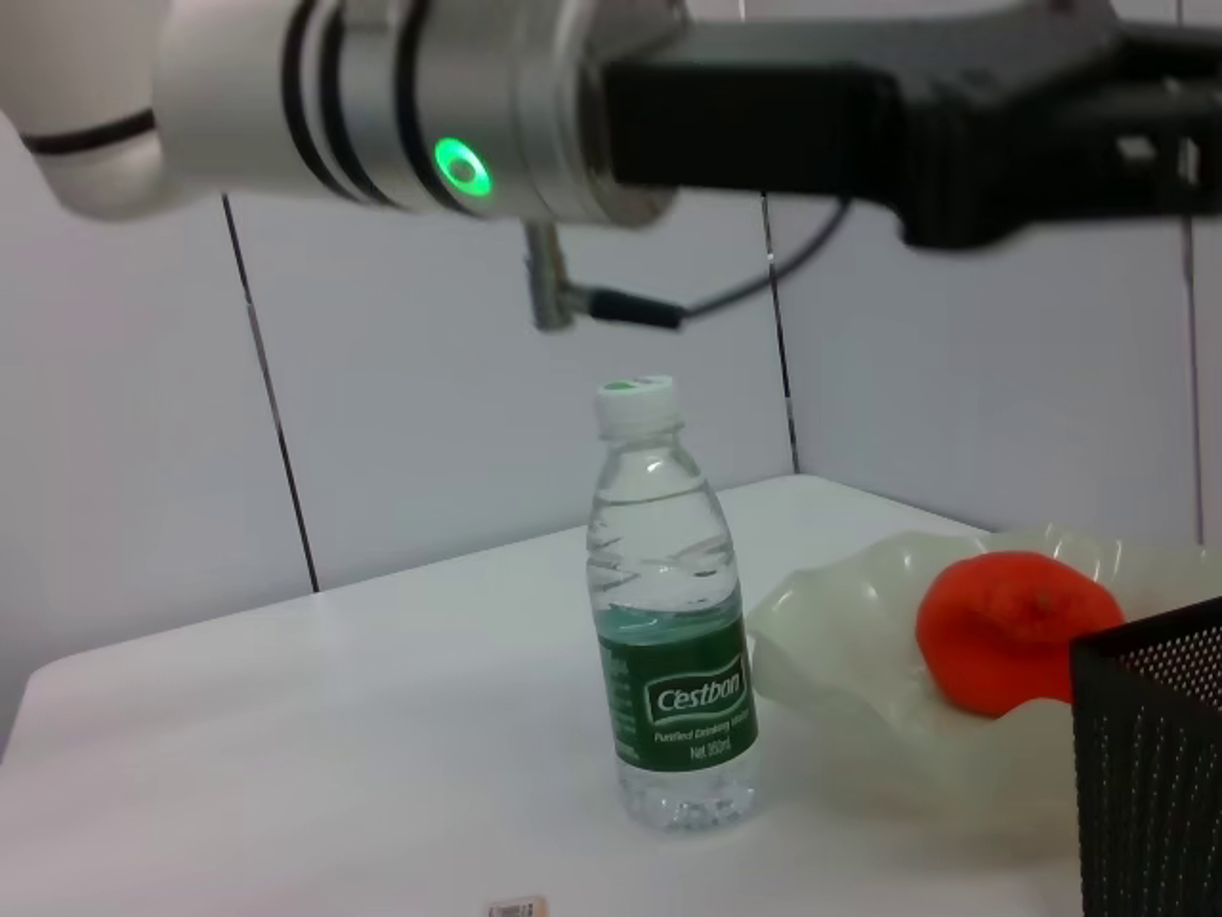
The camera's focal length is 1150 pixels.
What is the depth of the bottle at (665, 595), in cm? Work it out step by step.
Actual size: about 18.0 cm
Opposite edges: (632, 381), (702, 828)
Apparent size = sqrt((702 - 632)^2 + (828 - 381)^2) = 452 px
Depth = focal length * actual size / apparent size = 1150 * 18.0 / 452 = 45.8 cm
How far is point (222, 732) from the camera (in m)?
0.634
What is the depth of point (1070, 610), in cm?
48.6
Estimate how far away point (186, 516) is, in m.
0.834
